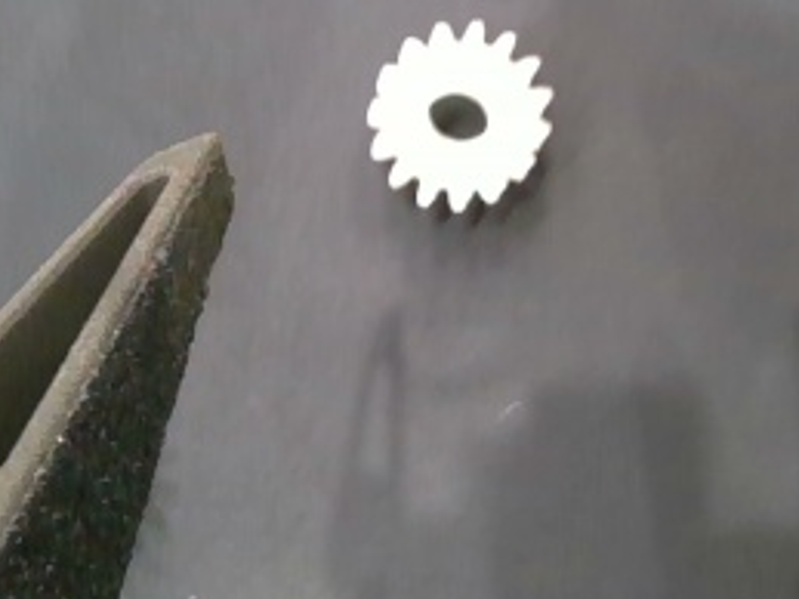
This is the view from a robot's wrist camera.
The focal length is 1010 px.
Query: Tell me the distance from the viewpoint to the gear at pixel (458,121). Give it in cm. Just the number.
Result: 25.1
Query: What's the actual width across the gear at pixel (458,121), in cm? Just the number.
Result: 4.2
